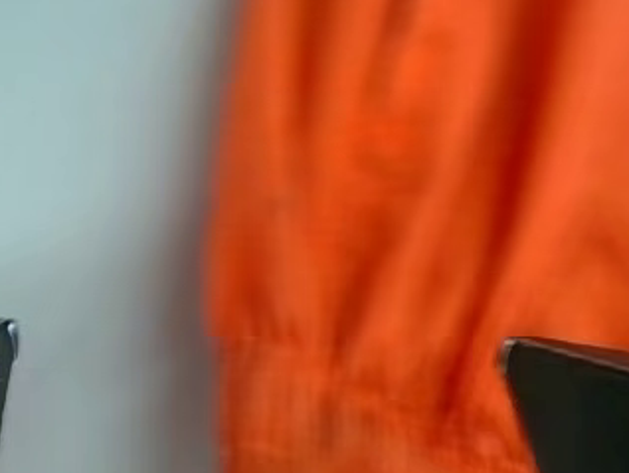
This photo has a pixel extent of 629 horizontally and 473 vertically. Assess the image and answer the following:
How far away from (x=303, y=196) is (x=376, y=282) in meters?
0.021

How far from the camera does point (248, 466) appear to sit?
12.6 centimetres

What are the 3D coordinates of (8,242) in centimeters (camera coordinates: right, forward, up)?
(-5.8, 14.2, -0.1)

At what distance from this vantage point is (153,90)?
160 millimetres

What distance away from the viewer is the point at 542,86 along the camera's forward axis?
0.543 ft

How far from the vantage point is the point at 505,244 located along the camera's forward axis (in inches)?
6.65

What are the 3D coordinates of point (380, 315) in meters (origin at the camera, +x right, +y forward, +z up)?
(0.011, 0.137, -0.014)

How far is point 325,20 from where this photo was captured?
0.506ft

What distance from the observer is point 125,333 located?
0.147 meters

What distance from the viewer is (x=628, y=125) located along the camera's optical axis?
17.5 centimetres

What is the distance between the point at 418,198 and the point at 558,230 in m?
0.027

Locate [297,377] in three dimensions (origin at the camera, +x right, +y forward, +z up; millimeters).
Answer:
(-3, 137, -25)

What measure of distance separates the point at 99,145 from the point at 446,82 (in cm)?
6.9

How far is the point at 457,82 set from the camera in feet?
0.532

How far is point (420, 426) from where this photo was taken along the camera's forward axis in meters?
0.134

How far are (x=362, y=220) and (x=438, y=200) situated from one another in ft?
0.067

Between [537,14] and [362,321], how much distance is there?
0.083m

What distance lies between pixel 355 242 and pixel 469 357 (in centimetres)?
2.9
